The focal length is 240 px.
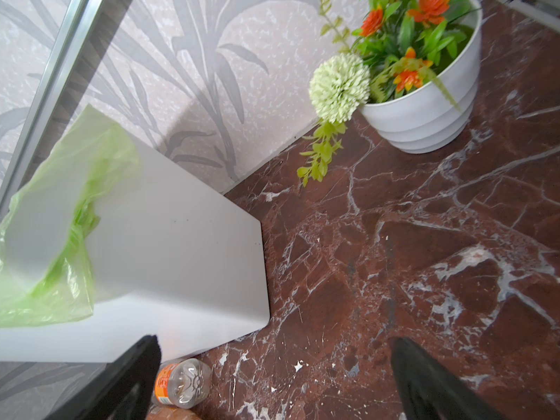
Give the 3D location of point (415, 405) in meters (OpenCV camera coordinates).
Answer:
(0.046, 0.063, 0.082)

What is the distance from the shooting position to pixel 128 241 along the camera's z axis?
24.2cm

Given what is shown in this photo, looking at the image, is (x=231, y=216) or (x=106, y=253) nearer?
(x=106, y=253)

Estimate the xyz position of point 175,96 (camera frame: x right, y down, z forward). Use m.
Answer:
(-0.216, -0.218, 0.479)

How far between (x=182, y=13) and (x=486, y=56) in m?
0.45

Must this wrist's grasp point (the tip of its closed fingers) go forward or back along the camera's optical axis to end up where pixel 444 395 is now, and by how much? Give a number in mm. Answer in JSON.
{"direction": "back", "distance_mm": 27}

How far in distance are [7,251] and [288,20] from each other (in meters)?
0.46

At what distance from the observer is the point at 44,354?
30.7 centimetres

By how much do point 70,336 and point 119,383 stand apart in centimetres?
29.0

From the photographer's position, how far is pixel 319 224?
1.269 feet

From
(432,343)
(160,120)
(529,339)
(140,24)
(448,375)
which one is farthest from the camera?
(160,120)

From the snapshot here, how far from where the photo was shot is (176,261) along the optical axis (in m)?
0.28

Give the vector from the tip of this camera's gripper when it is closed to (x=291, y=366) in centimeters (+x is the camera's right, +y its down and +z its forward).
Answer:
(1.9, 14.6, 22.3)

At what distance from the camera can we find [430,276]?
0.854 feet

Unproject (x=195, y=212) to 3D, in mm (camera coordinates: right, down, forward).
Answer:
(-124, 4, 341)

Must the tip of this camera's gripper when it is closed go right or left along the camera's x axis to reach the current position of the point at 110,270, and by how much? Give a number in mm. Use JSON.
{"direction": "left", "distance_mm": 155}

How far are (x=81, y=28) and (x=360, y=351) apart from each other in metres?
0.58

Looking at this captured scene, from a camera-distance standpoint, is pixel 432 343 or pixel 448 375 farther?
pixel 432 343

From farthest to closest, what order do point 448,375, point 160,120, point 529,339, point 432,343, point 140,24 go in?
point 160,120 > point 140,24 > point 432,343 > point 529,339 > point 448,375

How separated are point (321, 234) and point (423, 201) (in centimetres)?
14.4

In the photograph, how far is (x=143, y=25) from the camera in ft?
1.27

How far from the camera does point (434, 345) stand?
234mm

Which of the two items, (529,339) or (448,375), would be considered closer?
(448,375)

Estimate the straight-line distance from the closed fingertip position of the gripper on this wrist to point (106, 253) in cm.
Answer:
20.5

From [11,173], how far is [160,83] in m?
0.44

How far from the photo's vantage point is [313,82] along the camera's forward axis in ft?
0.83

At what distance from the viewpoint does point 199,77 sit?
45.7 cm
